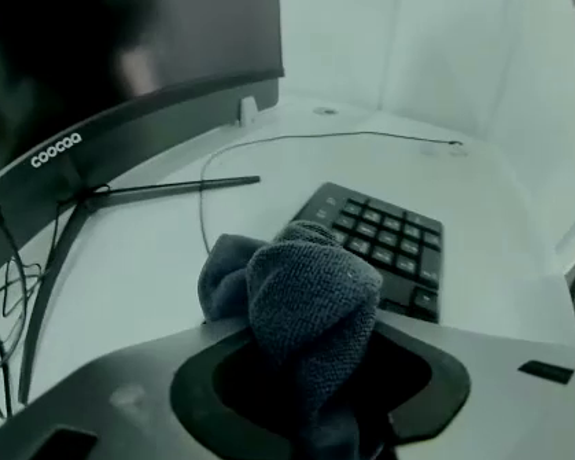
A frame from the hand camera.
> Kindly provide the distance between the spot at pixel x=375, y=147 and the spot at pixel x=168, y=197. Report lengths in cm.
32 cm.
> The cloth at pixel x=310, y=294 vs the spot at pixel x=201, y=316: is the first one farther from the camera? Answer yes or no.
No.
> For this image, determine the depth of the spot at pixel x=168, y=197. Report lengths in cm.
23 cm.
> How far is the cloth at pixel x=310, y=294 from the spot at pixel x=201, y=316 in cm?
10 cm.
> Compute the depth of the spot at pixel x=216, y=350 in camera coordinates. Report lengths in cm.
7 cm.
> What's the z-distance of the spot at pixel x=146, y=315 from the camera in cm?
14 cm.
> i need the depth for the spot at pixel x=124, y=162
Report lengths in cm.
25 cm.
